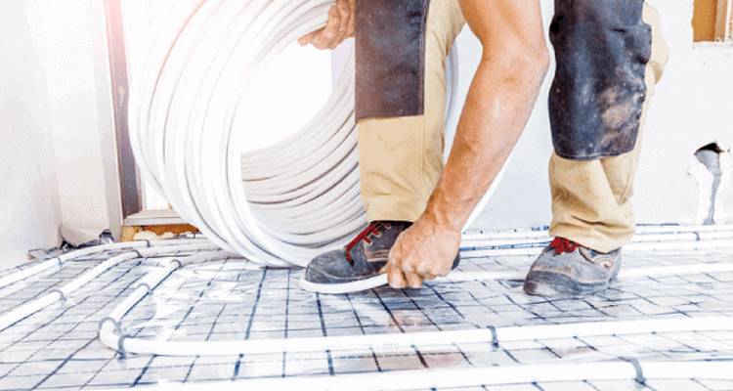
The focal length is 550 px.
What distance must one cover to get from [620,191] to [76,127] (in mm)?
1931

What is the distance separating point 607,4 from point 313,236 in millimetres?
1058

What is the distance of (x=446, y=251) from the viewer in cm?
105

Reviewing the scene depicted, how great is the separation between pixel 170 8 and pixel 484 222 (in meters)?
1.35

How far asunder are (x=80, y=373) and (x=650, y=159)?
2088 mm

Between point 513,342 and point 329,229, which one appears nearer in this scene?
point 513,342

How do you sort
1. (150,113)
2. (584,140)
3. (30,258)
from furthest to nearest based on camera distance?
(30,258)
(150,113)
(584,140)

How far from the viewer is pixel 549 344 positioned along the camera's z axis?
1012mm

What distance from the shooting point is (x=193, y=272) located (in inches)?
63.5

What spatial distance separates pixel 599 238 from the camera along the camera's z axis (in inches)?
52.9

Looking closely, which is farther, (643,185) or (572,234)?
(643,185)

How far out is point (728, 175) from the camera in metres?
2.20

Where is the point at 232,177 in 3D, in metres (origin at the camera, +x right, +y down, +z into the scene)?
(-0.37, -0.05, 1.50)

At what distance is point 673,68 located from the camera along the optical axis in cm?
213

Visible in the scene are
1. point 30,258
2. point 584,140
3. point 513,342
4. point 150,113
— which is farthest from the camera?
point 30,258

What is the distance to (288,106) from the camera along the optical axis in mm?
2723

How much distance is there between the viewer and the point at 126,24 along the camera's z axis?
2270 mm

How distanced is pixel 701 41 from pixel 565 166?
1536mm

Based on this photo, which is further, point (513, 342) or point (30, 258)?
point (30, 258)

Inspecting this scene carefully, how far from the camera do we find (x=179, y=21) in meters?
1.47

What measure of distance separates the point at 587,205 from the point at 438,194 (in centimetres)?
49

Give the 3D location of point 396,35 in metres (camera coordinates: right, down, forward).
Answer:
(0.07, -0.39, 1.33)

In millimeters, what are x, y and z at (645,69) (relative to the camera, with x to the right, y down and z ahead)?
(669, -301, 1308)
